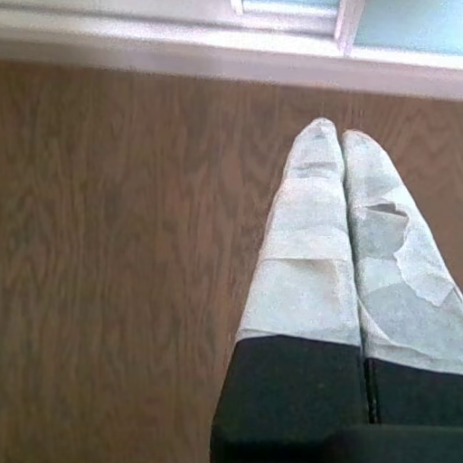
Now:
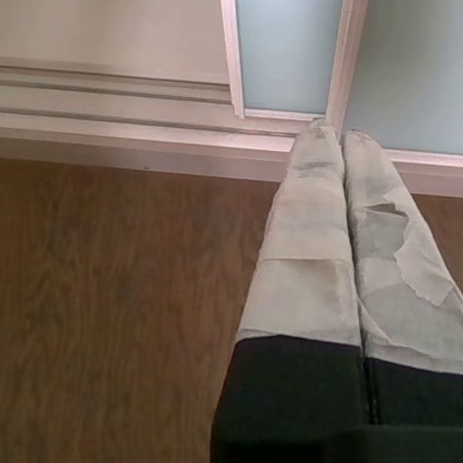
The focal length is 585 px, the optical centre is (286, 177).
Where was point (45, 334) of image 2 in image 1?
[32, 253]
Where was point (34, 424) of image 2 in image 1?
[28, 346]
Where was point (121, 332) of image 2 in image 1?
[113, 251]
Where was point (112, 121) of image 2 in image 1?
[89, 16]
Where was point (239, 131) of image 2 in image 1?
[237, 26]
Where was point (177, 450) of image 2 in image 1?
[177, 373]
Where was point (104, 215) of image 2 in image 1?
[88, 123]
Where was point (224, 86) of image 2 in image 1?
out of view
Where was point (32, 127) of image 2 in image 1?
out of view
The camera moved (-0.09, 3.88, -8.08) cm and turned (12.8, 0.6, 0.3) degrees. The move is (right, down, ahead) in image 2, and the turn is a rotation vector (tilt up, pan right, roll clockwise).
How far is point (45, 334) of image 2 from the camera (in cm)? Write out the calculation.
In image 1: (32, 253)
Lens distortion: small
Without the rotation = (32, 253) rotated by (-12.8, -0.6, -0.3) degrees = (11, 394)
Parallax in y = 394 - 334 = 60 px
Pixels from centre = 394 - 177 = 217 px
Depth = (focal length * move down - pixels from centre * move ahead) / parallax = (585 * 3.88 - 217 * (-8.08)) / 60 = (2269.8 - (-1753.36)) / 60 = 4023.16 / 60 = 67.1 cm
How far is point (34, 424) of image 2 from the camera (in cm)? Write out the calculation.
In image 1: (28, 346)
Lens distortion: small
Without the rotation = (28, 346) rotated by (-12.8, -0.6, -0.3) degrees = (-4, 503)
Parallax in y = 503 - 424 = 79 px
Pixels from centre = 503 - 177 = 326 px
Depth = (focal length * move down - pixels from centre * move ahead) / parallax = (585 * 3.88 - 326 * (-8.08)) / 79 = (2269.8 - (-2634.08)) / 79 = 4903.88 / 79 = 62.1 cm
